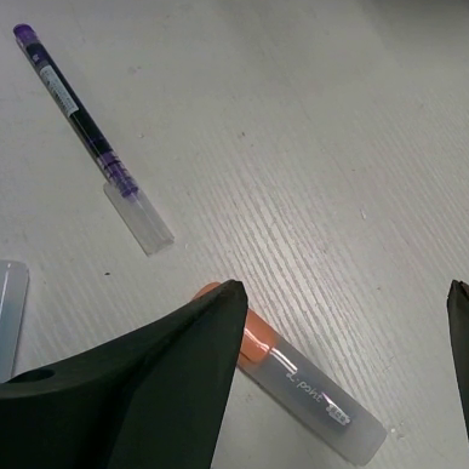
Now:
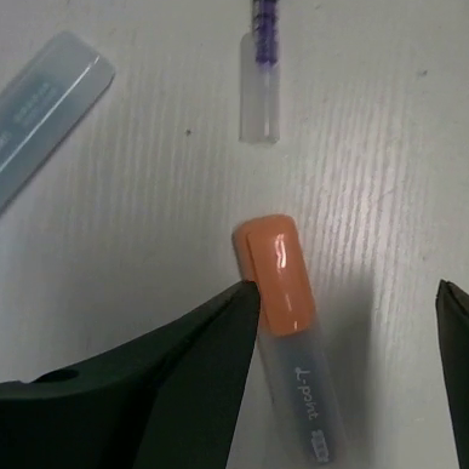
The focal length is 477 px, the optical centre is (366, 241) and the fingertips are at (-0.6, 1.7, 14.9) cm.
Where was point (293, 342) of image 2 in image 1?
[270, 358]
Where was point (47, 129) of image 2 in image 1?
[4, 333]
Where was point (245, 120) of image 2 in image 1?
[142, 239]
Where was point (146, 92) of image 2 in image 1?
[58, 267]
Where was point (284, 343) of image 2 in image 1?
[265, 363]
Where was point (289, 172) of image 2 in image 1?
[195, 254]
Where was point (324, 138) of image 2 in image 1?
[204, 218]
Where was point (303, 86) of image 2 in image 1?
[167, 193]
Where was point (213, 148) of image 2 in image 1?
[132, 272]
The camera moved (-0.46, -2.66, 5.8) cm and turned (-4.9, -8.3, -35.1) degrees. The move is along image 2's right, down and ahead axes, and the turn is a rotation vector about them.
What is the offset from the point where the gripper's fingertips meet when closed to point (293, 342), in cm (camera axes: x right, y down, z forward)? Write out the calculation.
In image 1: (270, 358)
Lens distortion: small
With the camera's turn undone = (270, 358) rotated by (4.9, 8.3, 35.1) degrees = (301, 262)
Disparity in y = 262 − 342 = -80 px
Pixels from centre = 262 − 241 = 21 px
Depth = (focal length × move down − pixels from centre × move ahead) / disparity = (477 × (-2.66) − 21 × 5.8) / (-80) = (-1268.82 − 121.8) / (-80) = -1390.62 / (-80) = 17.4 cm
Right of the camera = (x − centre x) × depth / focal length = (293 − 366) × 17.4 / 477 = -2.7 cm
Down from the camera = (y − centre y) × depth / focal length = (342 − 241) × 17.4 / 477 = 3.7 cm
From the fingertips = (right, down, depth) − fingertips = (-2.7, 3.7, 17.4) − (-0.6, 1.7, 14.9) = (-2.1, 2.0, 2.5) cm
Would closing now pinch that exact spot? no
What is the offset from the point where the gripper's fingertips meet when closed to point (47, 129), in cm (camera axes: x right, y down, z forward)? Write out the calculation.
In image 1: (4, 333)
Lens distortion: small
With the camera's turn undone = (4, 333) rotated by (4.9, 8.3, 35.1) degrees = (121, 102)
Disparity in x = 121 − 47 = 74 px
Pixels from centre = 121 − 366 = -245 px
Depth = (focal length × move right − pixels from centre × move ahead) / disparity = (477 × (-0.46) − (-245) × 5.8) / 74 = (-219.42 − (-1421)) / 74 = 1201.58 / 74 = 16.2 cm
Right of the camera ≈ -11.0 cm
Down from the camera ≈ -3.9 cm
From the fingertips = (right, down, depth) − fingertips = (-11.0, -3.9, 16.2) − (-0.6, 1.7, 14.9) = (-10.4, -5.6, 1.3) cm
Would closing now pinch that exact spot? no
